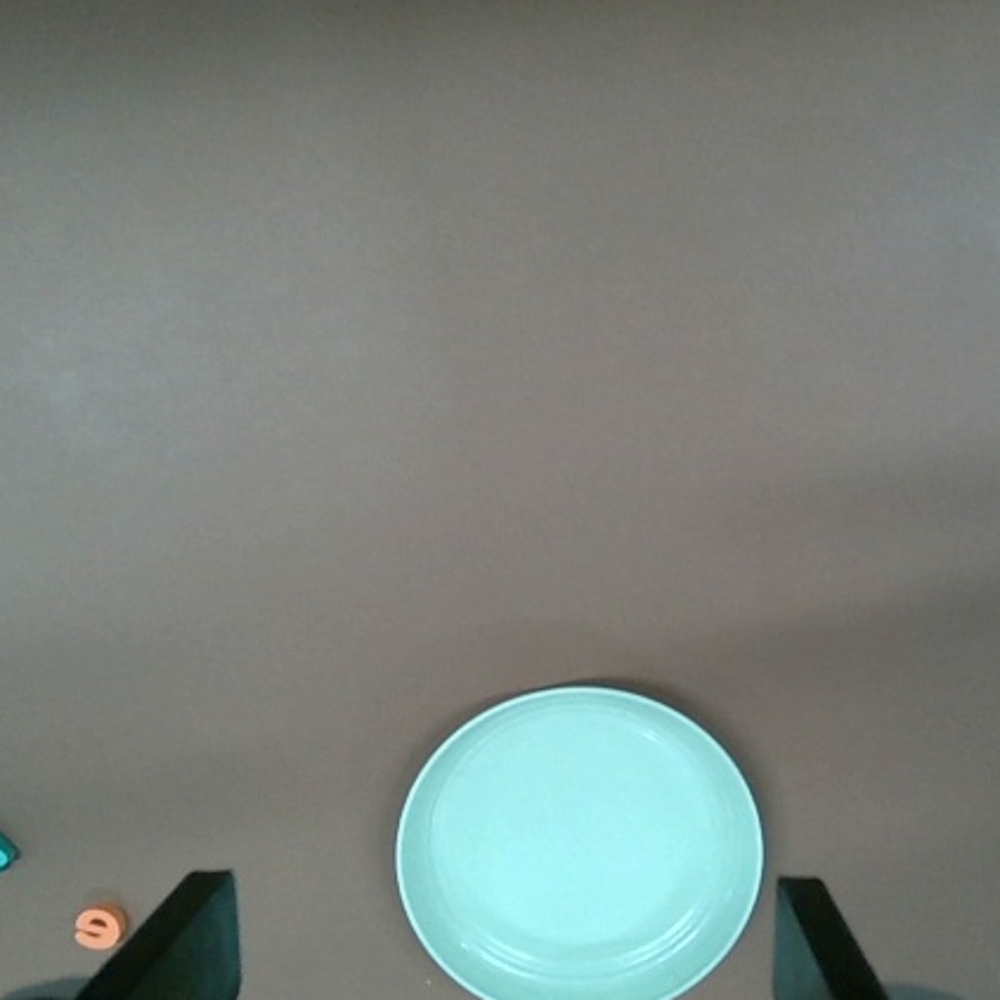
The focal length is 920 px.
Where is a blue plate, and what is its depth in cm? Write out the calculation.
Pixel: (582, 842)
Edge pixels: (398, 854), (762, 854)
Apparent size = 762 − 398 = 364 px
Actual size ≈ 19.8 cm
Distance = focal length × actual size ÷ apparent size = 920 × 19.8 ÷ 364 = 50.0 cm
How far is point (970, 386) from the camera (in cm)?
47.0
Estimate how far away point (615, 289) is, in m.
0.461
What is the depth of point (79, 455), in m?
0.476
